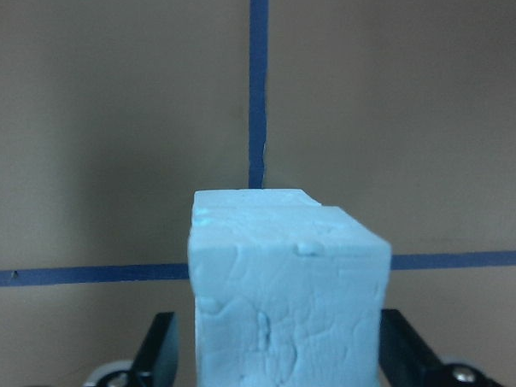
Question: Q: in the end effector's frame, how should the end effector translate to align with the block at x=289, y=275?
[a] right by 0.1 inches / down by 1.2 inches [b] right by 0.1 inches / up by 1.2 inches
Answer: [b] right by 0.1 inches / up by 1.2 inches

